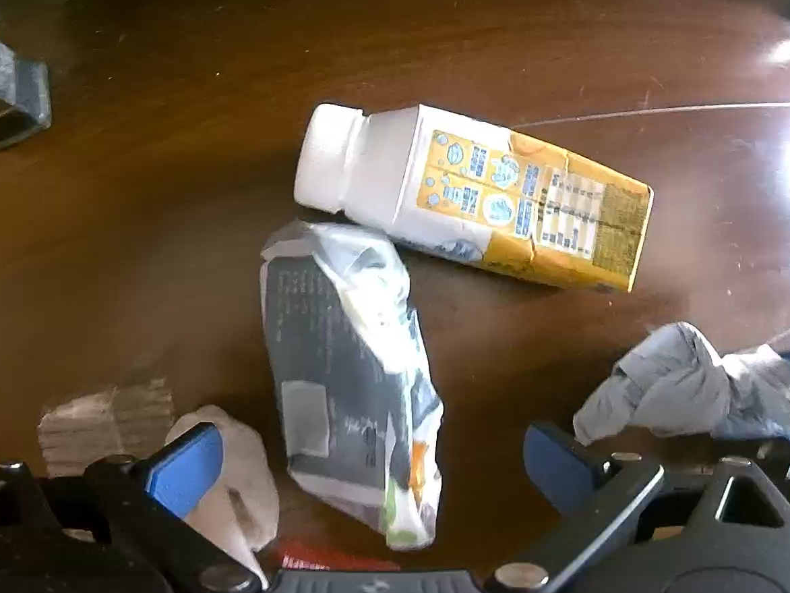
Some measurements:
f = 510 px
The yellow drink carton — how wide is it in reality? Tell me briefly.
Approximately 4.9 centimeters.
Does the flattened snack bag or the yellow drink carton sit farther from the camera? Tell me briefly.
My answer is the yellow drink carton.
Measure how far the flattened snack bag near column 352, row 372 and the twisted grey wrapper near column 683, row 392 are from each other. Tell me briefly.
It's about 16.8 centimeters.
